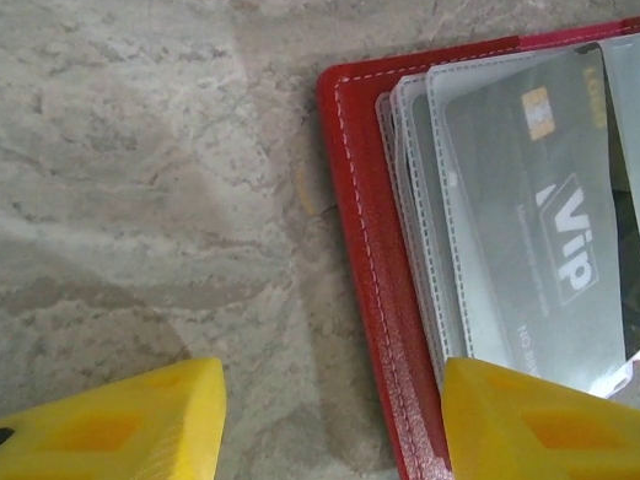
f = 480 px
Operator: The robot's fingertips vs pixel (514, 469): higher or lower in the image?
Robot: The robot's fingertips are higher in the image.
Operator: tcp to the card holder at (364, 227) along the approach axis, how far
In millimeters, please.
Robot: Around 20 millimeters to go.
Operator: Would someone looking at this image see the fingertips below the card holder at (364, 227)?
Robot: Yes.
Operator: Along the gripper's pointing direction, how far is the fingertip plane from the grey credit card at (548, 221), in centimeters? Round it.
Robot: I'd say 3 centimeters.
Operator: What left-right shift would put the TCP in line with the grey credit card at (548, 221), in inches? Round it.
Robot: Probably 2 inches to the right.
